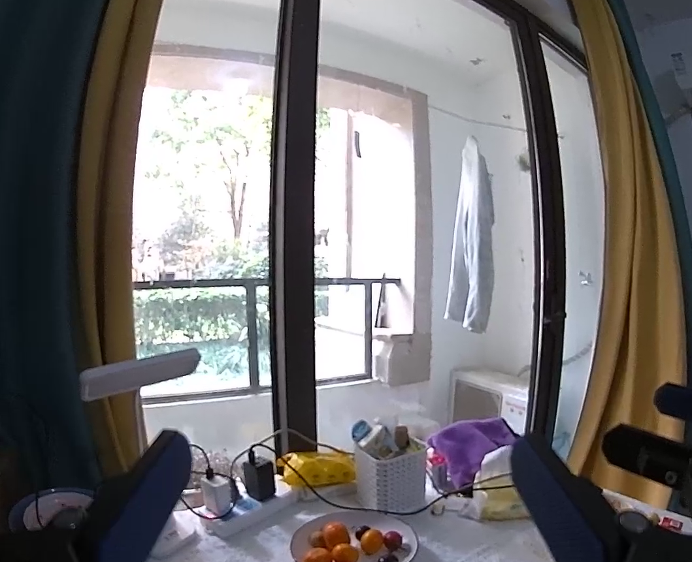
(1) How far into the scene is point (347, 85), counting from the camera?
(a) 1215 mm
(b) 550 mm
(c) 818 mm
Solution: c
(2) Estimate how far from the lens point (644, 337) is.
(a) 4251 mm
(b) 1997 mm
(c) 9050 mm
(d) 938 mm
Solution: d
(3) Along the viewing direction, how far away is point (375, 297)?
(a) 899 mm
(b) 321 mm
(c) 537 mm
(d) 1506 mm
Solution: a
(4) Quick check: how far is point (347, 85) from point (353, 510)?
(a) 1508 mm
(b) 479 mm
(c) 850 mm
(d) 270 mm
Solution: c
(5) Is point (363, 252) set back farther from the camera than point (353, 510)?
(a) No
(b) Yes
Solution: b
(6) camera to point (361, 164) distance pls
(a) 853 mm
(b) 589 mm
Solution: a
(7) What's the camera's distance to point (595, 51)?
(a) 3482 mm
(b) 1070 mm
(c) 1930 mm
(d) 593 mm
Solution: b
